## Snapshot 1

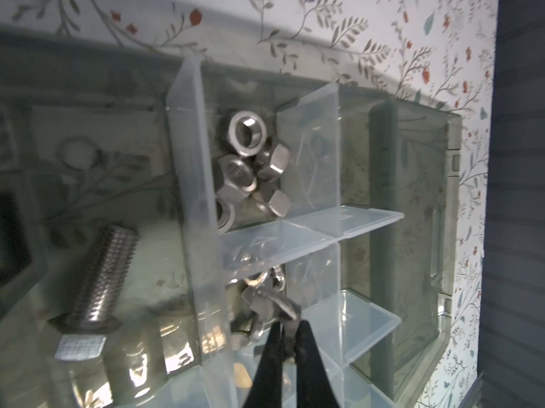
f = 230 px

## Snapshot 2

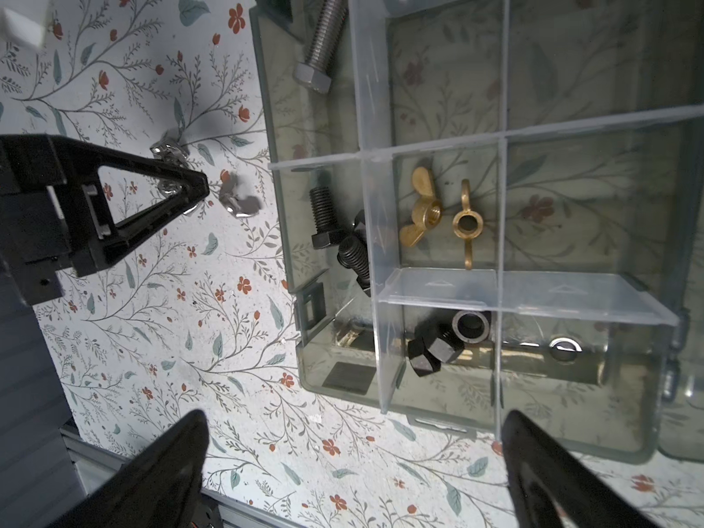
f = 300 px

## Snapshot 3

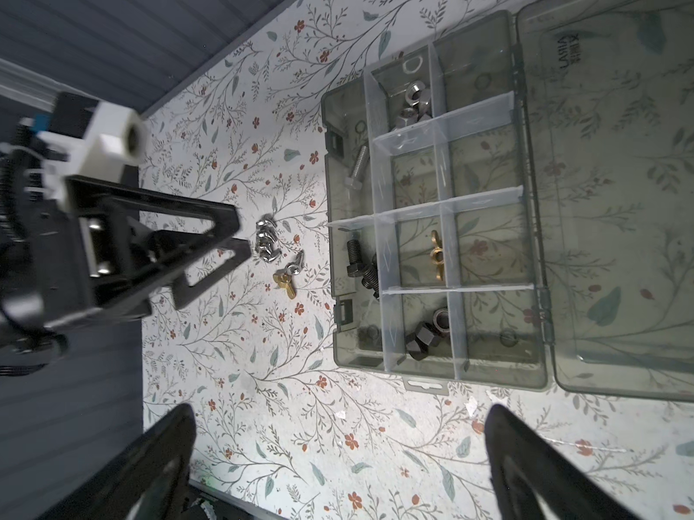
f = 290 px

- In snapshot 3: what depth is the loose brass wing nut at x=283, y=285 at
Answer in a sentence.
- From the look of it, the loose brass wing nut at x=283, y=285 is 41.4 centimeters from the camera.
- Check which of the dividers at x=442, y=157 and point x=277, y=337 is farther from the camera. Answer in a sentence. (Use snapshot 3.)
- Between the dividers at x=442, y=157 and point x=277, y=337, the greater distance from the camera belongs to point x=277, y=337.
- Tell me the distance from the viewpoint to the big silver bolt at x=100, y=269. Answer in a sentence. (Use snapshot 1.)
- The distance from the camera to the big silver bolt at x=100, y=269 is 10.5 centimeters.
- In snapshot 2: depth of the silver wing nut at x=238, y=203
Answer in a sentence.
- The camera sees the silver wing nut at x=238, y=203 at a depth of 26.1 centimeters.
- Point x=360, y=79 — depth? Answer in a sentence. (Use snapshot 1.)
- The camera is separated from point x=360, y=79 by 19.4 centimeters.
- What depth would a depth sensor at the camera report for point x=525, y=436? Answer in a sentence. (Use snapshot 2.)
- The distance between the camera and point x=525, y=436 comes out to 8.6 centimeters.
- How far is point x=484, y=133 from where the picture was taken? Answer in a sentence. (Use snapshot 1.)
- In camera coordinates, point x=484, y=133 has a depth of 34.4 centimeters.
